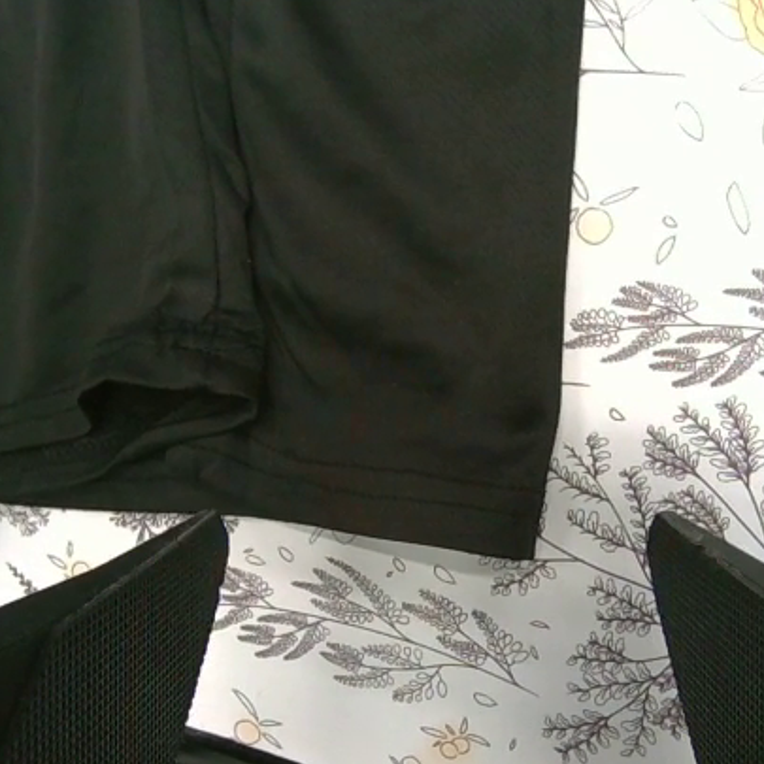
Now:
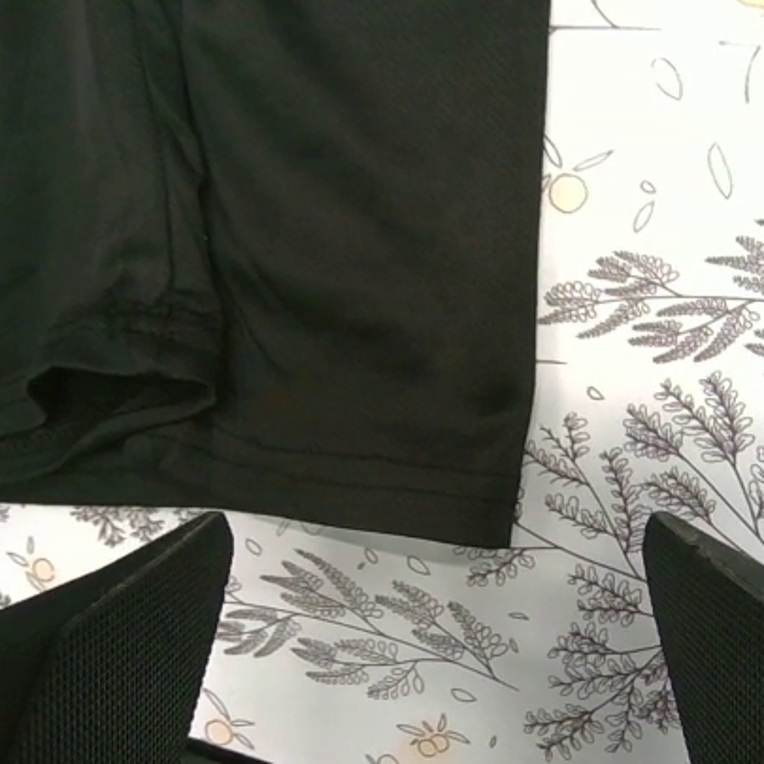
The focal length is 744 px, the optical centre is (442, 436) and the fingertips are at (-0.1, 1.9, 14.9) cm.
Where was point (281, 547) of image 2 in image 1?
[312, 555]
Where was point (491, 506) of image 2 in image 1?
[516, 519]
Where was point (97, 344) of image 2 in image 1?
[146, 359]
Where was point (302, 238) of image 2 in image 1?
[341, 262]
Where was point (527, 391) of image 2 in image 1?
[552, 411]
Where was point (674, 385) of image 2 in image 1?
[692, 408]
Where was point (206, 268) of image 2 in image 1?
[250, 289]
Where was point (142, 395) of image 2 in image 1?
[184, 407]
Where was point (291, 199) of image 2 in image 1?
[331, 225]
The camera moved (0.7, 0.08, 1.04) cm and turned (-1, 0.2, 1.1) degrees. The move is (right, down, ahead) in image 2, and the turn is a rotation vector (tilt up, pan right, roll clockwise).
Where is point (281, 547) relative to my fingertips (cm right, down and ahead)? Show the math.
Match in image 1: (312, 555)
Lens distortion: small
Without the rotation = (312, 555) rotated by (1, -0.2, -1.1) degrees = (312, 544)
Parallax in x = 312 - 281 = 31 px
Pixels from centre = 312 - 442 = -130 px
Depth = (focal length × move right - pixels from centre × move ahead) / parallax = (744 × 0.7 - (-130) × 1.04) / 31 = (520.8 - (-135.2)) / 31 = 656 / 31 = 21.2 cm
Right of the camera = (x - centre x) × depth / focal length = (281 - 442) × 21.2 / 744 = -4.6 cm
Down from the camera = (y - centre y) × depth / focal length = (547 - 436) × 21.2 / 744 = 3.2 cm
From the fingertips = (right, down, depth) - fingertips = (-4.6, 3.2, 21.2) - (-0.1, 1.9, 14.9) = (-4.5, 1.3, 6.3) cm
Is that point where the fingertips would close? no
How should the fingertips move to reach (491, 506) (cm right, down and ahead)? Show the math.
Match in image 1: (516, 519)
Lens distortion: small
Without the rotation = (516, 519) rotated by (1, -0.2, -1.1) degrees = (515, 504)
Parallax in x = 515 - 491 = 24 px
Pixels from centre = 515 - 442 = 73 px
Depth = (focal length × move right - pixels from centre × move ahead) / parallax = (744 × 0.7 - 73 × 1.04) / 24 = (520.8 - 75.92) / 24 = 444.88 / 24 = 18.5 cm
Right of the camera = (x - centre x) × depth / focal length = (491 - 442) × 18.5 / 744 = 1.2 cm
Down from the camera = (y - centre y) × depth / focal length = (506 - 436) × 18.5 / 744 = 1.7 cm
From the fingertips = (right, down, depth) - fingertips = (1.2, 1.7, 18.5) - (-0.1, 1.9, 14.9) = (1.3, -0.2, 3.6) cm
Is that point where the fingertips would close? no
